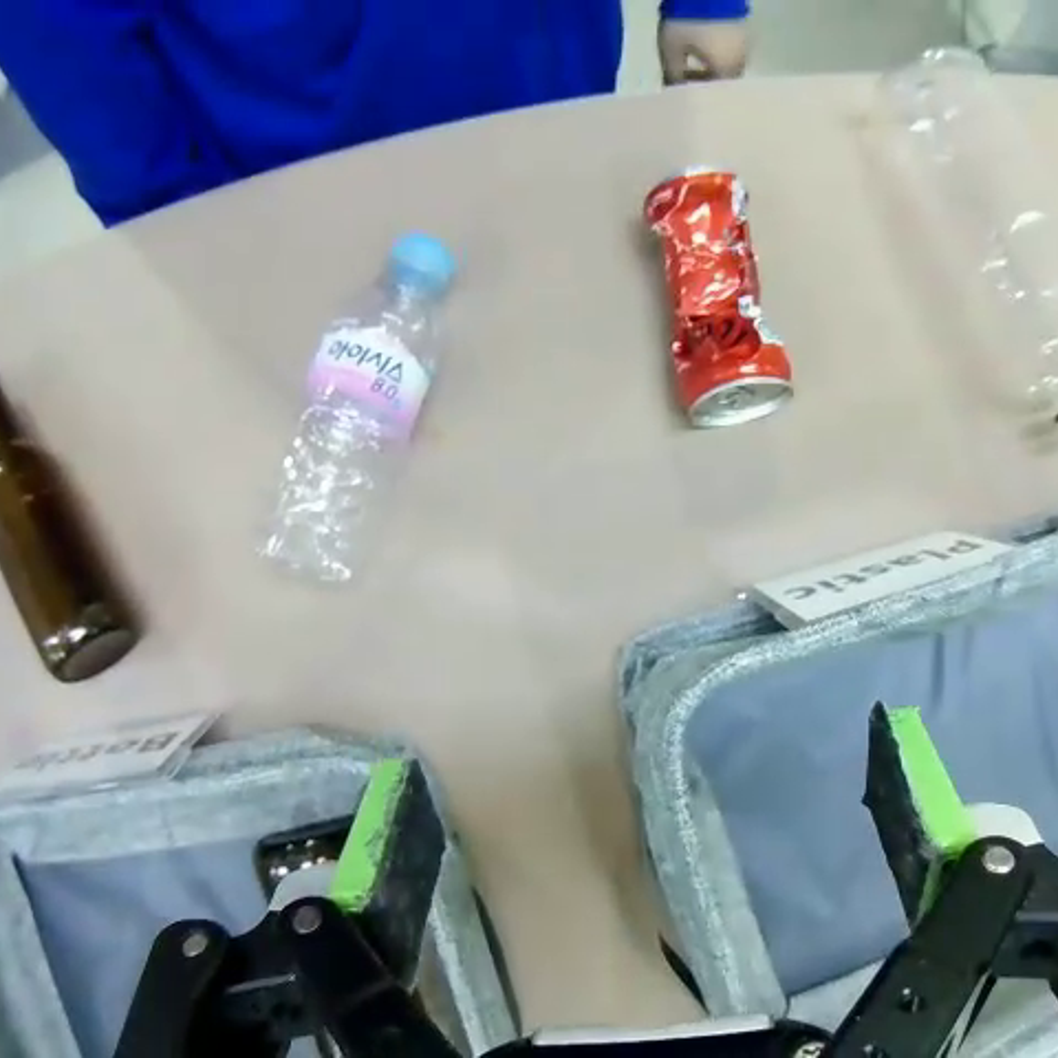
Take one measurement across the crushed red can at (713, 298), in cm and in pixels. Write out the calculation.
Actual size ≈ 12.7 cm
Opposite edges: (683, 176), (744, 422)
Apparent size = sqrt((744 - 683)^2 + (422 - 176)^2) = 253 px
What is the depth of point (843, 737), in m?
0.362
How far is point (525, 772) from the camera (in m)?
0.355
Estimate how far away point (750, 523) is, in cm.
38.4
